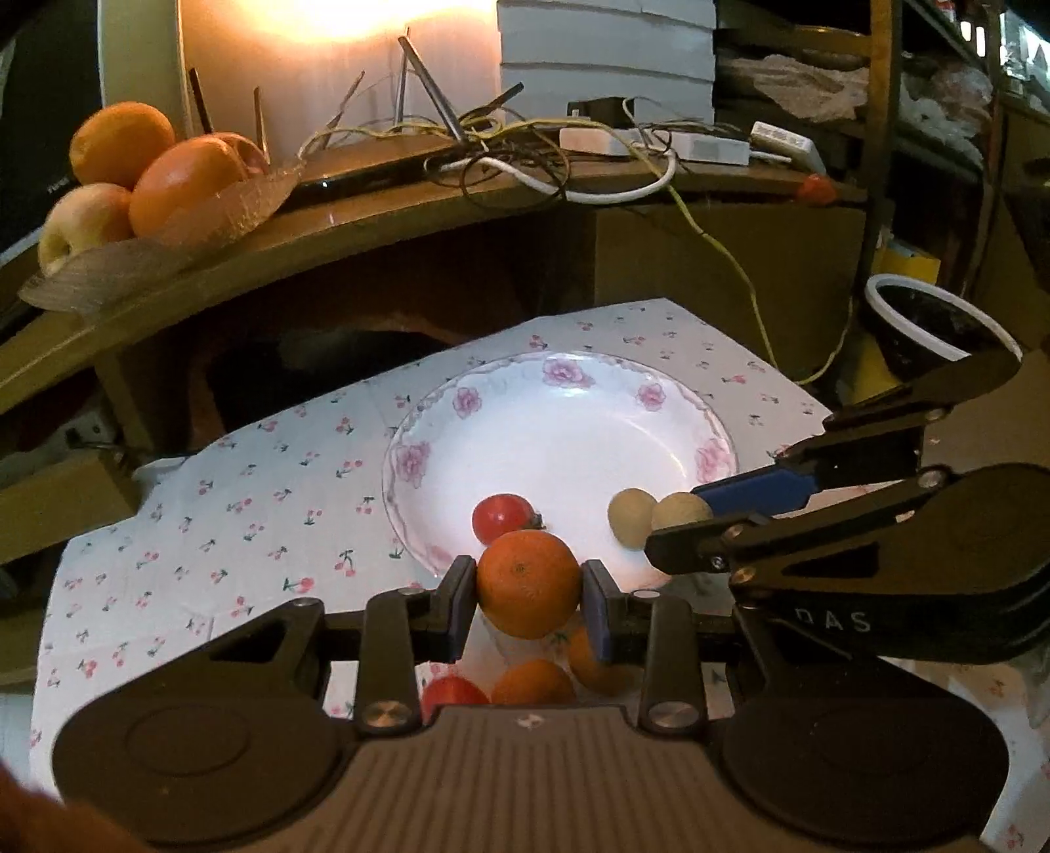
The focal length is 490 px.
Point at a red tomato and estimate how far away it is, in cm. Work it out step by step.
Position in the image: (501, 514)
Edge pixels: (473, 526), (530, 507)
Size in the image = √((530 − 473)² + (526 − 507)²) = 60 px
Real size ≈ 2.8 cm
Distance from the camera = focal length × real size / size in the image = 490 × 2.8 / 60 = 22.9 cm
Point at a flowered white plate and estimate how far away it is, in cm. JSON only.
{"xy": [563, 430], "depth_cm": 29.2}
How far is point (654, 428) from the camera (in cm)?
28.1
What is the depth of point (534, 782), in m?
0.047
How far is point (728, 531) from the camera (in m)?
0.139
